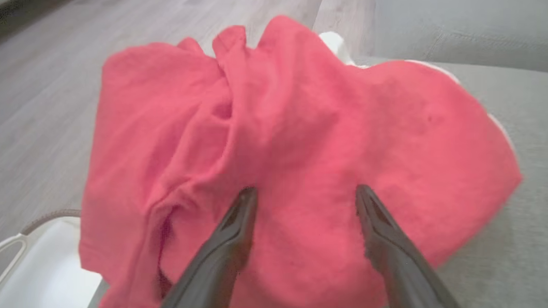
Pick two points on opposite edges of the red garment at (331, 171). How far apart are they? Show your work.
Physical size ≈ 21.3 cm
Edges: (85, 185), (516, 161)
Apparent size = √((516 − 85)² + (185 − 161)²) = 432 px
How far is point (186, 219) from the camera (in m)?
0.10
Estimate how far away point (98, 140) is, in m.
0.12
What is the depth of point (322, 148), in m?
0.11
